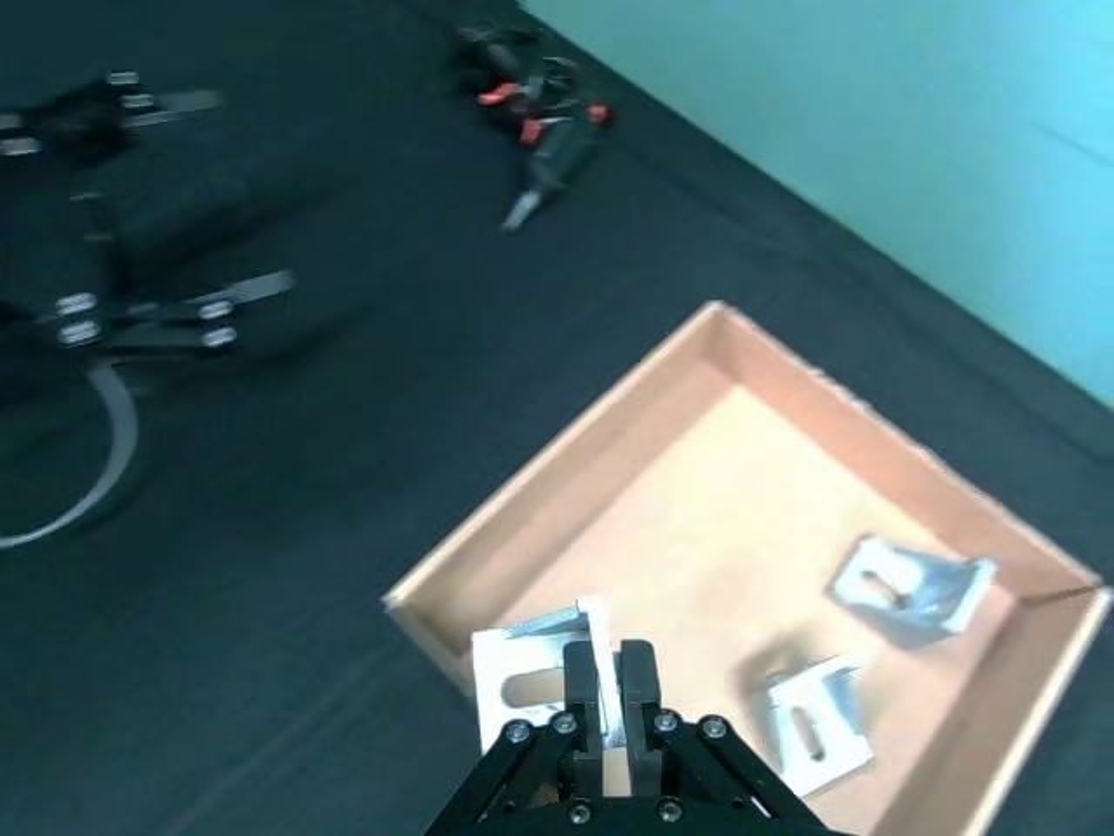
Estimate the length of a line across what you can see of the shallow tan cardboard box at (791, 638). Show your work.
Physical size ≈ 20.2 cm
Endpoints: (538, 457), (1005, 792)
Apparent size = √((1005 − 538)² + (792 − 457)²) = 575 px
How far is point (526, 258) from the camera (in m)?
0.385
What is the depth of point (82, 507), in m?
0.296
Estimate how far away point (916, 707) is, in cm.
27.9
